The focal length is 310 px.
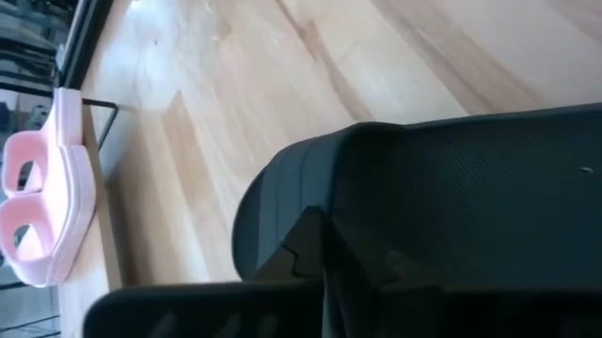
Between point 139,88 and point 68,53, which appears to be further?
point 68,53

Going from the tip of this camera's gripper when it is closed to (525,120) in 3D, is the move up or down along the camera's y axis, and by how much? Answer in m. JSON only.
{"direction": "up", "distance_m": 0.039}

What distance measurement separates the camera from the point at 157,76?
0.36m

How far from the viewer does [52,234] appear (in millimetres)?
365

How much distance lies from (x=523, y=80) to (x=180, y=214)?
297 millimetres

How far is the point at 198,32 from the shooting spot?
0.31 meters

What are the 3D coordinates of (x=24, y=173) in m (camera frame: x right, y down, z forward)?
(-0.372, 0.002, 0.402)

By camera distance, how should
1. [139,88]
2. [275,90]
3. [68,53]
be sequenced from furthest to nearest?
[68,53], [139,88], [275,90]

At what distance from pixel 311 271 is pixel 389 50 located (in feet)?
0.48

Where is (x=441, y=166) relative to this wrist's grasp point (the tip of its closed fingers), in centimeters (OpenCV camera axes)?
(5.1, -2.1, 2.4)

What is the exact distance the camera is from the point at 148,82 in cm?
37.9

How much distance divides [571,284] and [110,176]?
0.51 m

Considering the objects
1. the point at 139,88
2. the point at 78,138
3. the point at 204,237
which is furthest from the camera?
the point at 139,88

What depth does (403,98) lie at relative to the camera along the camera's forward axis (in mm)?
164

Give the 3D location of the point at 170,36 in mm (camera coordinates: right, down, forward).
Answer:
(-152, -156, 346)

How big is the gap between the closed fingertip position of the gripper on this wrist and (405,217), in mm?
47

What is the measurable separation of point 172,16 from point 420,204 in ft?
1.14

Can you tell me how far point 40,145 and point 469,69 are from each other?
51.0 cm

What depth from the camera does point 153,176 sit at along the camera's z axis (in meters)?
0.35

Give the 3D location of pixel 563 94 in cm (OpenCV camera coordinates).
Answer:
(10.4, -3.1, 12.0)

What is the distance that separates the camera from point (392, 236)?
0.453 feet

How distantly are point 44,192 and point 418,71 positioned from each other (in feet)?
1.52

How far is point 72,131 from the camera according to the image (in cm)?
33.9

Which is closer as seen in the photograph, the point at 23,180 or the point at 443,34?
the point at 443,34

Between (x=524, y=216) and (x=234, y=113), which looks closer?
(x=524, y=216)

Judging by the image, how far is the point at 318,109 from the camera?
202mm

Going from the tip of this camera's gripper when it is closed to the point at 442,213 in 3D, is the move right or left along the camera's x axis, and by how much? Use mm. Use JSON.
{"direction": "right", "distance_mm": 51}
